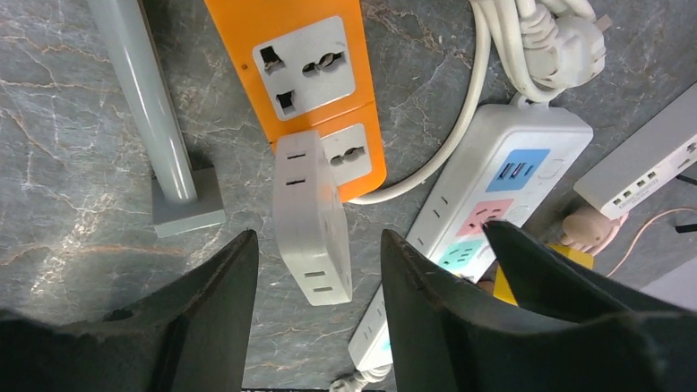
> For the orange socket block at column 262, row 5 to reach the grey bracket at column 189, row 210, which vertical direction in the image does it need to move?
down
> Which horizontal direction in the frame leads the grey bracket to the white socket strip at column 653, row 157?
right
> To bring the white socket strip over to the orange socket block at column 262, row 5, does the robot need to move it down or up in the image?
up
> Thinking about the grey bracket, would the white socket strip need to go farther away from the camera or closer to the camera to end up in the same spot?
closer
> The white socket strip: which way does the orange socket block at column 262, row 5 have to move to get there, right or left?
right
